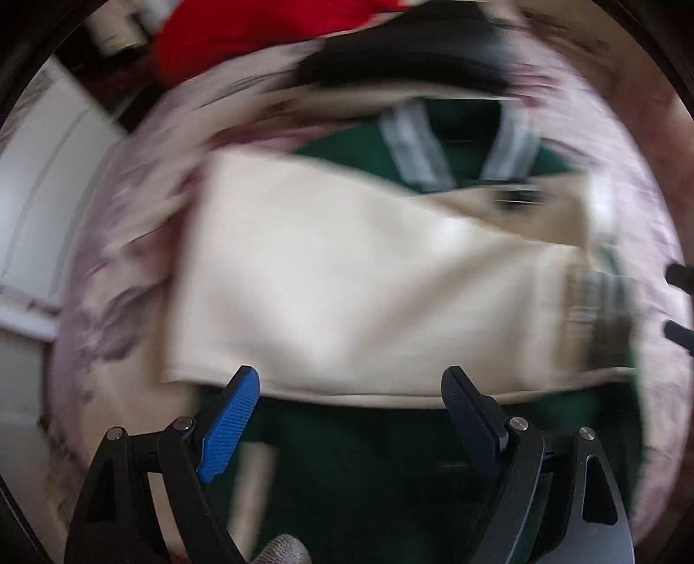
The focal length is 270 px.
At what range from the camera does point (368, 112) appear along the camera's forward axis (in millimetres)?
295

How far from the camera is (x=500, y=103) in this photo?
0.757 feet

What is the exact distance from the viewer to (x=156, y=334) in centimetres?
28.0

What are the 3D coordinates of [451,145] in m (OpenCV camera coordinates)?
(0.124, -0.181, 0.264)

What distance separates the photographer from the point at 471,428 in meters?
0.078

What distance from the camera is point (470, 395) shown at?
0.085 meters

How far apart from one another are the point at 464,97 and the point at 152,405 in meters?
0.564

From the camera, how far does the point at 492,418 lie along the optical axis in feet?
0.233

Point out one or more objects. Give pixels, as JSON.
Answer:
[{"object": "black garment", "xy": [403, 65]}, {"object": "bed", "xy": [108, 269]}, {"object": "cream sleeve", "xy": [329, 269]}]

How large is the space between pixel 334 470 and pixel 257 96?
1.995 feet

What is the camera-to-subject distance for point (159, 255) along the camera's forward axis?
12.43 inches

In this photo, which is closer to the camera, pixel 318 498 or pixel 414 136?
pixel 318 498

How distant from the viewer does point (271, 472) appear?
19.9 cm

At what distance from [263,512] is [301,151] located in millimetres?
412

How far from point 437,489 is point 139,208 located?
2.011 feet

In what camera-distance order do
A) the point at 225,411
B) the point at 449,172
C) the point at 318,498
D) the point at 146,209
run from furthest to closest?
1. the point at 146,209
2. the point at 449,172
3. the point at 318,498
4. the point at 225,411

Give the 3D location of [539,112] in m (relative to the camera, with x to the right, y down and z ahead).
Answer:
(0.338, -0.323, 0.288)

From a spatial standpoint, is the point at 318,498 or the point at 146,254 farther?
the point at 146,254
